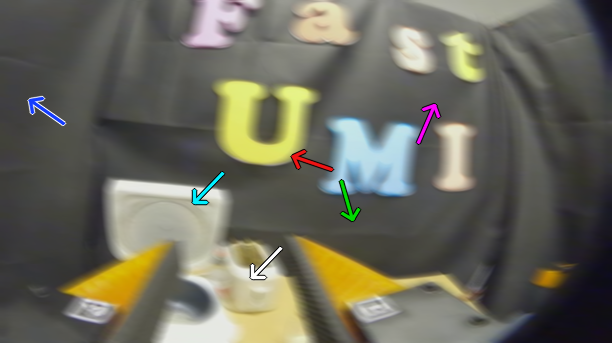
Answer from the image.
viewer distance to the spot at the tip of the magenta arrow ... 39.4in
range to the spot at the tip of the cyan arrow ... 19.5in
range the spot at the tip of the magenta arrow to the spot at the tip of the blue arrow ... 61.1in
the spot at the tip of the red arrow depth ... 37.4in
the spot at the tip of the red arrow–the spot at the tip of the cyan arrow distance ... 20.1in
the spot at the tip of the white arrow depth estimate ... 24.5in
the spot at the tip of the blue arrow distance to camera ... 16.3in
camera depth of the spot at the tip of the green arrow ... 39.4in
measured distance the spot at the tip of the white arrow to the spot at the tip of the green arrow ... 19.7in
